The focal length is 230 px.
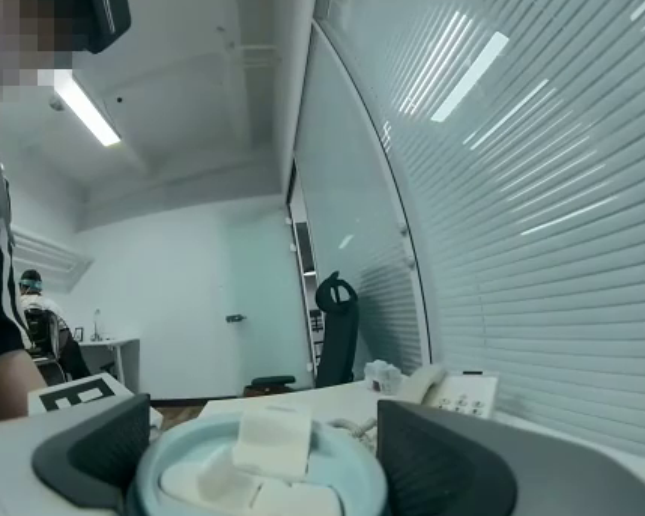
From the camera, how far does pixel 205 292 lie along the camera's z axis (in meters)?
2.299

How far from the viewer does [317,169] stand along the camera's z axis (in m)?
1.414

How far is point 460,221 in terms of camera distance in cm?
50.1

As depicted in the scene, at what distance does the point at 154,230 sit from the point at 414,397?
10.056 ft

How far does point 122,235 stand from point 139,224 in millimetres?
281

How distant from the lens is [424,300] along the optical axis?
62.6 cm

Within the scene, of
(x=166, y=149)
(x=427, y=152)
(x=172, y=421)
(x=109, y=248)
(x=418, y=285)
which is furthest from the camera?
(x=166, y=149)

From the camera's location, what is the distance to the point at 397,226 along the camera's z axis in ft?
2.316

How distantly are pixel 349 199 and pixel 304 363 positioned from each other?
196.6cm

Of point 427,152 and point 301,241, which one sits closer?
point 427,152

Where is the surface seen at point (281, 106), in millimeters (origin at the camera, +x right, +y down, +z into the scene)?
(-316, -1472, 2008)

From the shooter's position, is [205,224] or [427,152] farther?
[205,224]

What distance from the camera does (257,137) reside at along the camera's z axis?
2.931m

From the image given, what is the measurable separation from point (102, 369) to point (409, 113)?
11.296 feet

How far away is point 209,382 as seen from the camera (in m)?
2.068

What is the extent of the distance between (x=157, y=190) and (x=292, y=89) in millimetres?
2202

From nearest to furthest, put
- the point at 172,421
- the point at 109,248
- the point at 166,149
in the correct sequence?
1. the point at 172,421
2. the point at 109,248
3. the point at 166,149

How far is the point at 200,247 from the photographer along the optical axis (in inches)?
95.02

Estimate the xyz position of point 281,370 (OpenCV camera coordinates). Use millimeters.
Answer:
(-410, 1251, 2286)

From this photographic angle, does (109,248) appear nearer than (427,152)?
No

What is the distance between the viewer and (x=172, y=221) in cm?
241.7

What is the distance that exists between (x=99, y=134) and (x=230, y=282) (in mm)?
2021

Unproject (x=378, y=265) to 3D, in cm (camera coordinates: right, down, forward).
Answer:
(21.0, 2.6, 87.5)
